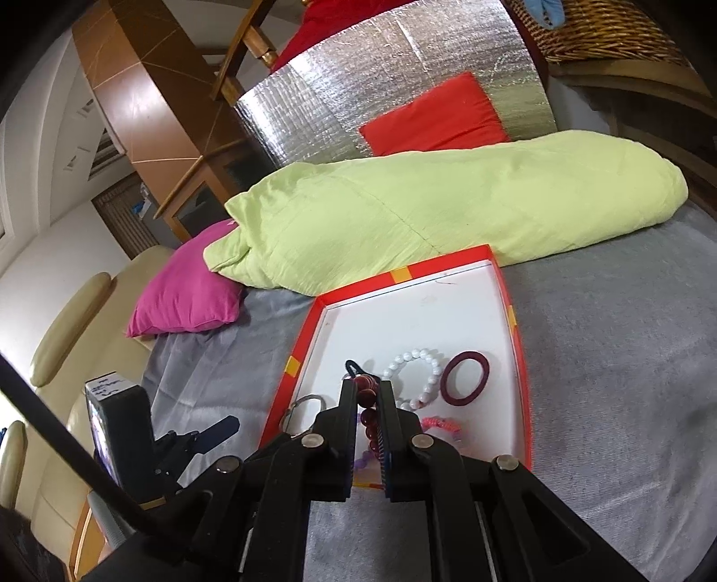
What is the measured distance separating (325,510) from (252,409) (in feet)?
0.658

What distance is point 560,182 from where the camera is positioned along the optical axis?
0.238 meters

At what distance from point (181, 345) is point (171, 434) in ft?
1.627

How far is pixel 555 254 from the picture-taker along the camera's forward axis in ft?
0.904

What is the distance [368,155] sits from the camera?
83.2cm

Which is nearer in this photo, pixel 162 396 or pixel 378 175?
pixel 378 175

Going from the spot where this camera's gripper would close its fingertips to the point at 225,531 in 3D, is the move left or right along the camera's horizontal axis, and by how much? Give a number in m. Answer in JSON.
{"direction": "left", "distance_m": 0.034}

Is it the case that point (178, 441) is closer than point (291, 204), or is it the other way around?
point (178, 441)

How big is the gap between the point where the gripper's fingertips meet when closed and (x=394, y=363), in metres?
0.157

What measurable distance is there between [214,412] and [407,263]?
386 millimetres

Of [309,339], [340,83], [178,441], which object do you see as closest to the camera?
[178,441]

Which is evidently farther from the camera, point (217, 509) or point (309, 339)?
point (309, 339)

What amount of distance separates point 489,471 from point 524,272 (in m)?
0.285

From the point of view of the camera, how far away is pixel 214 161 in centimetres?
74.0

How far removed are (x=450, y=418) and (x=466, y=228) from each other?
229mm

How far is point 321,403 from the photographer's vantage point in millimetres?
299

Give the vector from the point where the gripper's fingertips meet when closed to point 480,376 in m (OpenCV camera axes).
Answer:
(0.102, 0.017, 0.095)

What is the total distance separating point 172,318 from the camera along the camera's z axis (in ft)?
1.838

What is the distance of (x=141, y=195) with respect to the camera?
10.110ft

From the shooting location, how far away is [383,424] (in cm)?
9.1

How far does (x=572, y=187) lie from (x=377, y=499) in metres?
0.387

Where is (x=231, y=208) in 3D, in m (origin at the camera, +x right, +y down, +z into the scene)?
(-0.267, -0.217, 0.482)

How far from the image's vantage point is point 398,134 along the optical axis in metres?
0.695

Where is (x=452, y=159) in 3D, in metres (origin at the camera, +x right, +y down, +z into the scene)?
(0.128, -0.223, 0.333)

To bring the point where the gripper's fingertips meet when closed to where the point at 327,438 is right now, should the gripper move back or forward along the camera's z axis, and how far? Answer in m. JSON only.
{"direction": "back", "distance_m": 0.043}

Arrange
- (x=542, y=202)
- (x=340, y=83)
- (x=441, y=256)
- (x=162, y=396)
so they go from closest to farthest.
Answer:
(x=542, y=202)
(x=441, y=256)
(x=162, y=396)
(x=340, y=83)

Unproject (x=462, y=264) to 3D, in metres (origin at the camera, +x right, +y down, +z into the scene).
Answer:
(0.126, -0.065, 0.331)
